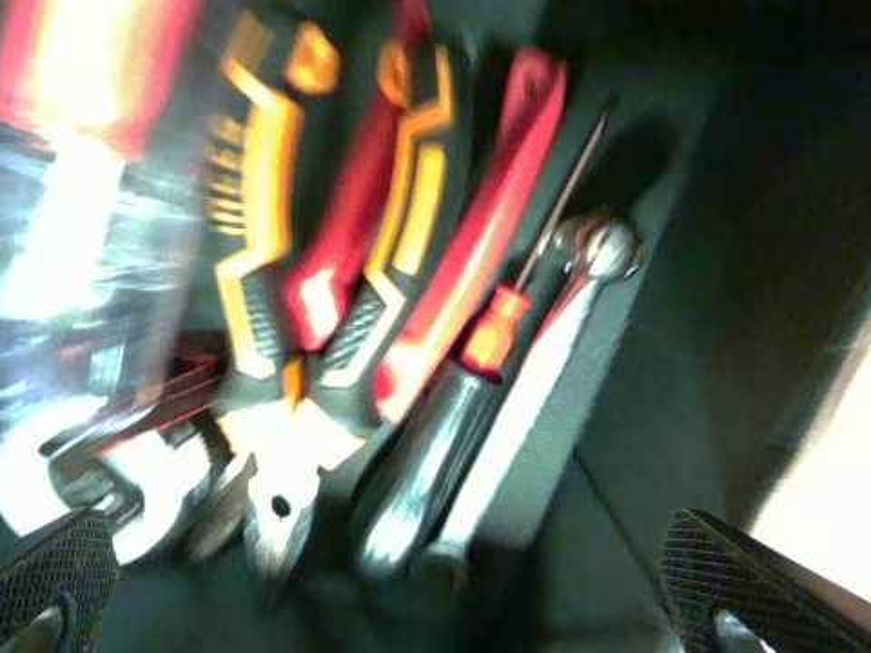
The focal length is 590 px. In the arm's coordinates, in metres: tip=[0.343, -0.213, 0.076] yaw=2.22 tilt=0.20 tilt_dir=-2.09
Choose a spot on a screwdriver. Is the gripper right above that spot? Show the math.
Screwdriver: at (494, 332)
Going straight down, the gripper lands at: (407, 397)
Error right in the image ≈ 0.022 m
Error up in the image ≈ 0.016 m
Image right, in the arm's axes = (cos(yaw), sin(yaw)) = (cos(2.22), sin(2.22)) = (-0.605, 0.797)
Image up, in the arm's axes = (-sin(yaw), cos(yaw)) = (-0.797, -0.605)
Move = error right × image right + error up × image up = 0.022 × (-0.605, 0.797) + 0.016 × (-0.797, -0.605) = (-0.026, 0.008) m
Target = tip + move = (0.343, -0.213) + (-0.026, 0.008) = (0.317, -0.205) m
Distance to move = √((-0.026)² + 0.008²) = 0.027 m
Lined up (within 0.02 m)? 0.027 ≥ 0.02, so no
